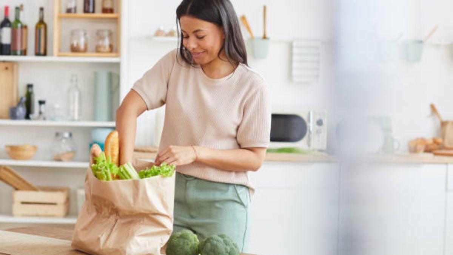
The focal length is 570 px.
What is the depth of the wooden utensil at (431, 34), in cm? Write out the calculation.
Edges: (438, 25), (423, 42)
Physical span ≈ 14.9 cm
Apparent span = √((438 − 423)² + (42 − 25)²) = 23 px
Distance from the camera = focal length × physical span ÷ apparent span = 570 × 14.9 ÷ 23 = 369.3 cm
